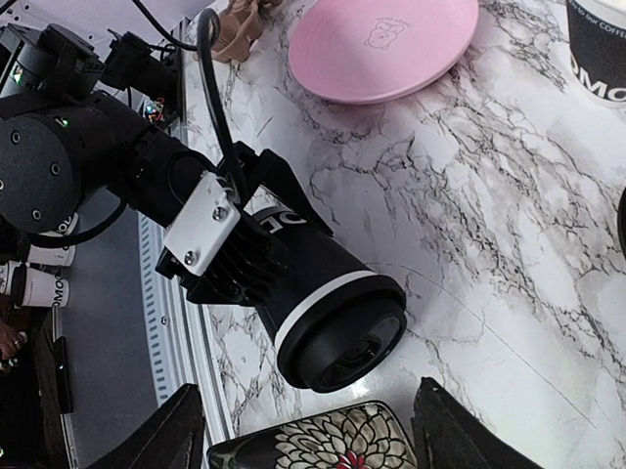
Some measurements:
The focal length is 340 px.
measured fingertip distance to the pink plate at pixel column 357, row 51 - 32 cm
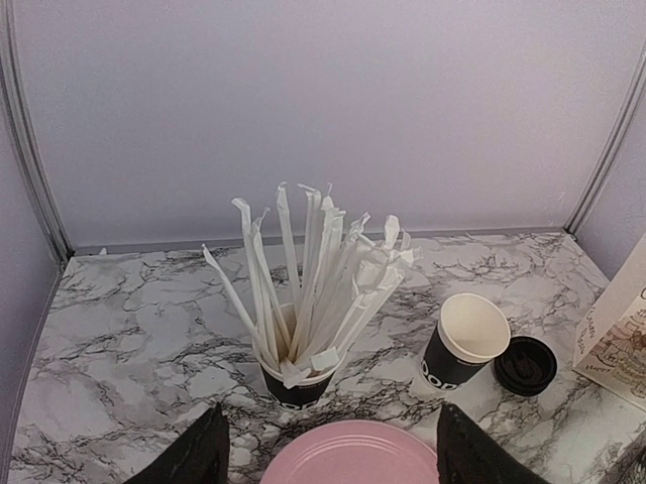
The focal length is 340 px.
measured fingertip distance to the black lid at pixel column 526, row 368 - 43 cm
